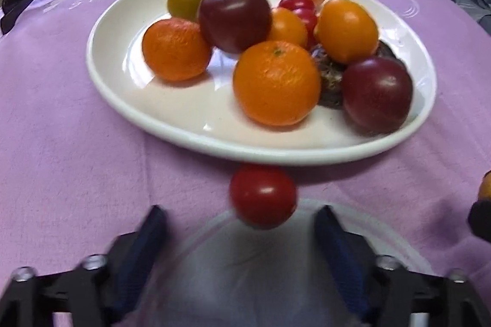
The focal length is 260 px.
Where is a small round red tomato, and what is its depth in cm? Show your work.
Location: (262, 196)
Opposite edges: (229, 193), (297, 201)
Span in pixels = sqrt((297 - 229)^2 + (201 - 193)^2) = 68 px
Actual span: about 2.8 cm
Distance from the camera = focal length * actual span / span in pixels = 260 * 2.8 / 68 = 10.7 cm
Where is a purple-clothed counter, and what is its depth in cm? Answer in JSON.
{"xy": [30, 119], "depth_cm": 15.3}
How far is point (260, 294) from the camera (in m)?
0.099
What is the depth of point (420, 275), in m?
0.067
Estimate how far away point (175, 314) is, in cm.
9.3
